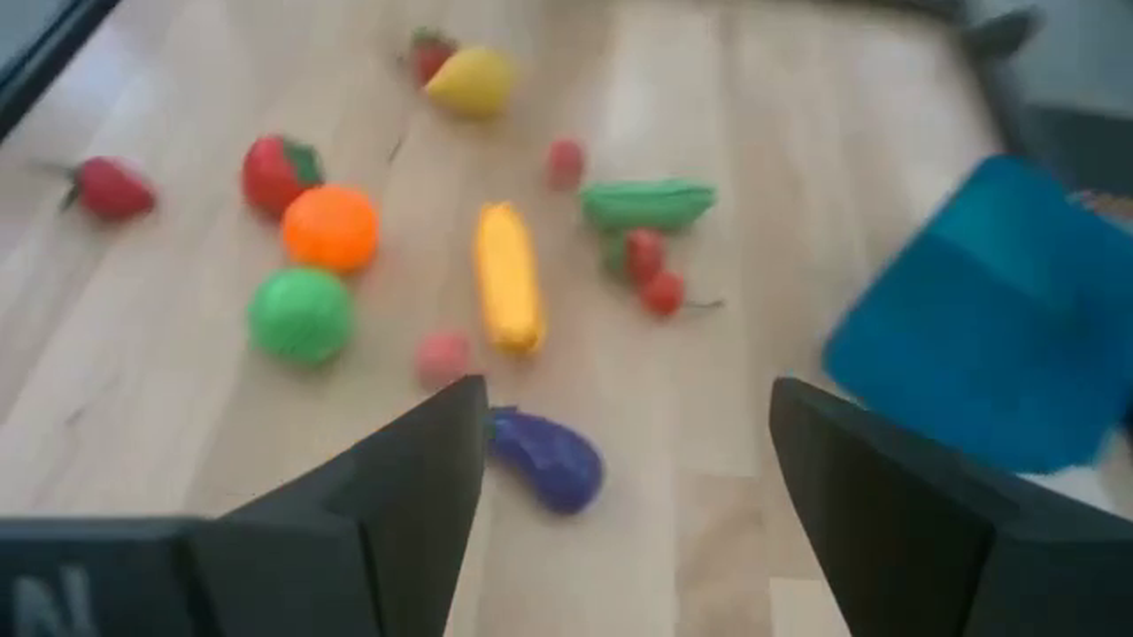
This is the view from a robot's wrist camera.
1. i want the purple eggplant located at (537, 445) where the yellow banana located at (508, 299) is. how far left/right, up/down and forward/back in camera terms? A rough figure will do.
1 inch left, 3 inches up, 1 inch forward.
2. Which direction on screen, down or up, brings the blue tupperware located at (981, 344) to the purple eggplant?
Down.
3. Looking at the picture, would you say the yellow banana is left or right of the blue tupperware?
Left.
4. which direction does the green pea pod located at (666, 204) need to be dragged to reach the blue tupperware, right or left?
Right.
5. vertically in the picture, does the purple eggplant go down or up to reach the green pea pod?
Up.
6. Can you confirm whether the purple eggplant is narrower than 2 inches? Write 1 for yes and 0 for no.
1
